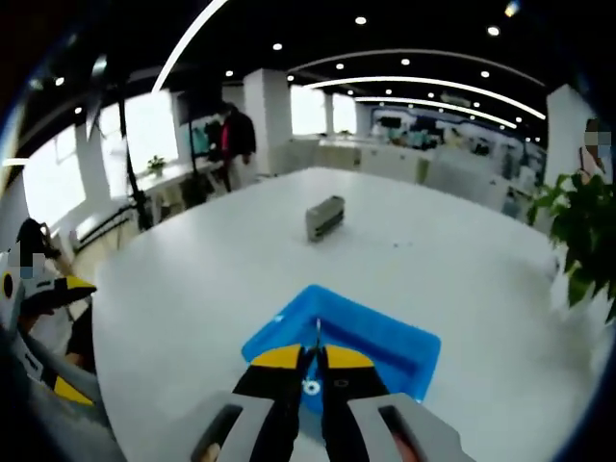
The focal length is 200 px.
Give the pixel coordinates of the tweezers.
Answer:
[318, 333]

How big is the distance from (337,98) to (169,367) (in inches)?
259.73

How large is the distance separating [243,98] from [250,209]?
14.796 ft

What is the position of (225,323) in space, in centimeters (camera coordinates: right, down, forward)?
(-12.2, 11.4, 26.0)

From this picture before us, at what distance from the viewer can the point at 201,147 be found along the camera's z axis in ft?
4.626

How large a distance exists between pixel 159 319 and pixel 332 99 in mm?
6370

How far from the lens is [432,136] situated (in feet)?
12.448

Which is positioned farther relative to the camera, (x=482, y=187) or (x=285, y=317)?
(x=482, y=187)

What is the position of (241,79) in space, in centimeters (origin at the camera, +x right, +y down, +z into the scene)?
(-146.6, -347.6, 305.0)

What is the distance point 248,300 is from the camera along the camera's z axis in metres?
0.299

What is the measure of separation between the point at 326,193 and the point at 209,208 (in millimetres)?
424

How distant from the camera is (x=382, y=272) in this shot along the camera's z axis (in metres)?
0.343

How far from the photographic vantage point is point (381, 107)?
191.96 inches

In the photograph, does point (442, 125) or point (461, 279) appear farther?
point (442, 125)

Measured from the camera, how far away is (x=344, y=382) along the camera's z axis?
64 millimetres

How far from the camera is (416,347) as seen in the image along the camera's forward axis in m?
0.184

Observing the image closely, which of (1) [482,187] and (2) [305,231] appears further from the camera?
(1) [482,187]

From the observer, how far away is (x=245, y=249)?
42.3 cm
